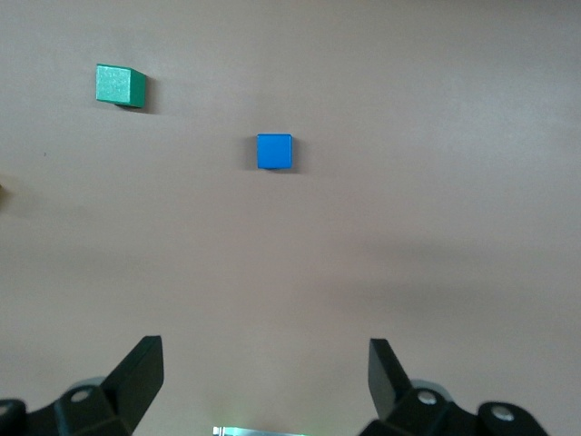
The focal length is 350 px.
Operator: For my depth test, please say which of the spot at <384, 54> and the spot at <329, 320> is the farther object.
Robot: the spot at <329, 320>
Operator: please estimate depth for the spot at <524, 147>
Measure in meters.
Robot: approximately 0.562 m
Operator: Please verify whether the lens is less than 1 m from the spot at <457, 23>. Return a boolean.
Robot: true
